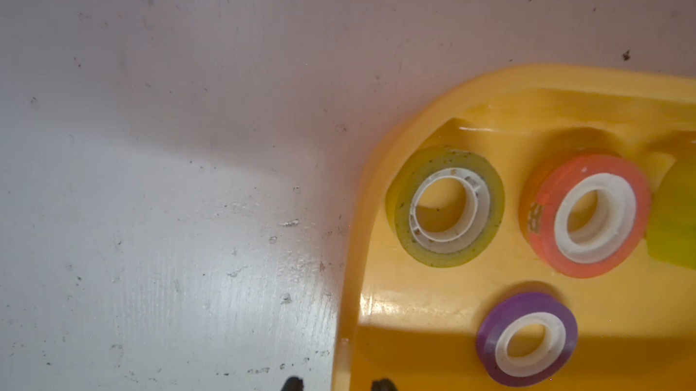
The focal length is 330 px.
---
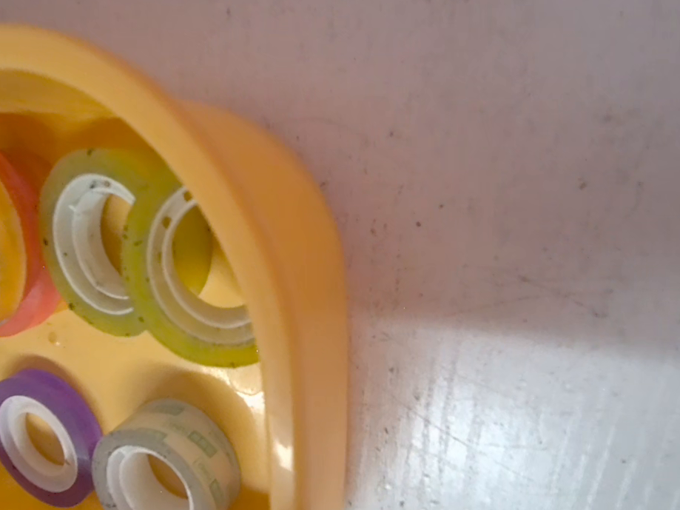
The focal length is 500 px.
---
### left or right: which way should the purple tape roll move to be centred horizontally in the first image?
left

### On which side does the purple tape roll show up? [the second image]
left

